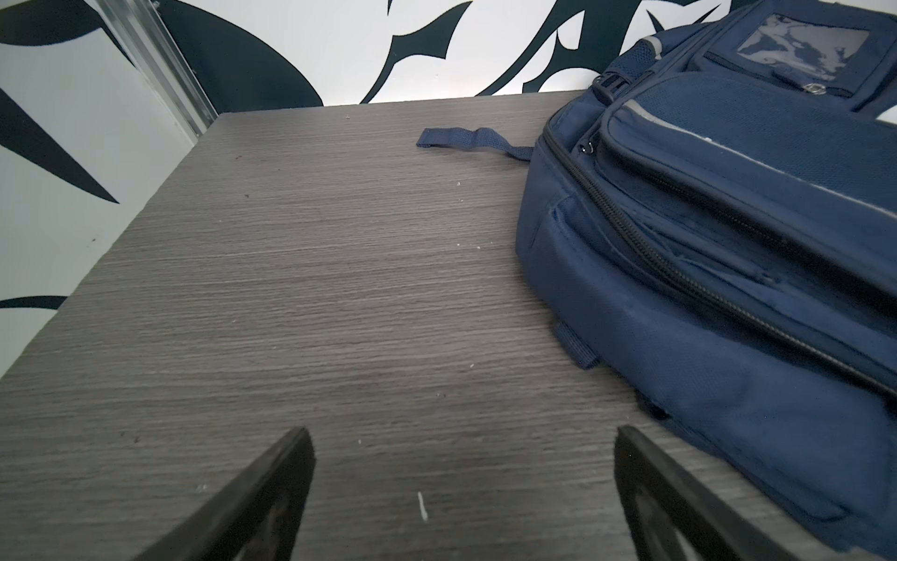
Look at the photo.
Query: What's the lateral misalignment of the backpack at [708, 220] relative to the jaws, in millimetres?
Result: About 127 millimetres right.
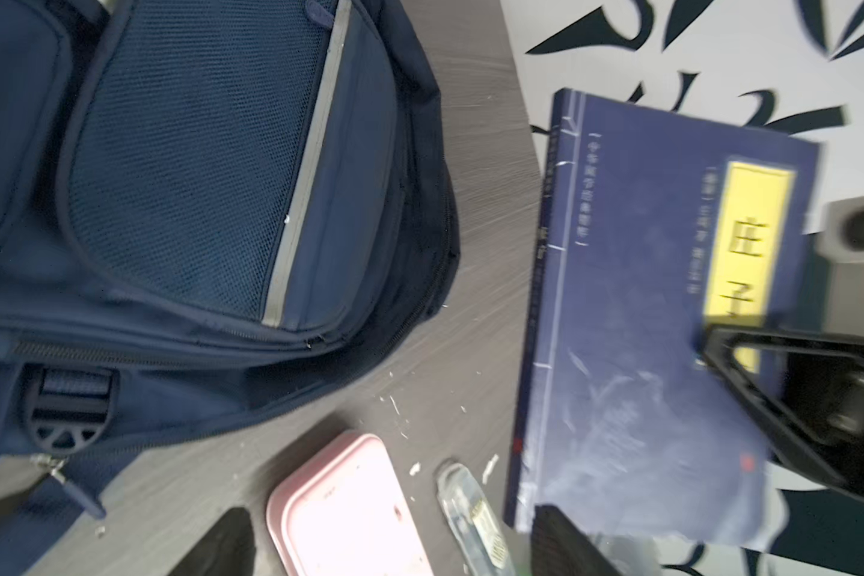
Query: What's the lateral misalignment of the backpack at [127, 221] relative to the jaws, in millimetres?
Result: About 110 millimetres left.
